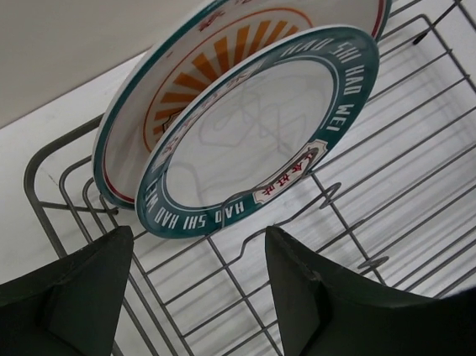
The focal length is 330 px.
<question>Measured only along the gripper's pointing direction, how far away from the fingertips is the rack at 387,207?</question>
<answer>The rack at 387,207: 10.8 centimeters.</answer>
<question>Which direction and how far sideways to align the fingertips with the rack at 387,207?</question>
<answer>Approximately 17.7 centimeters right.</answer>
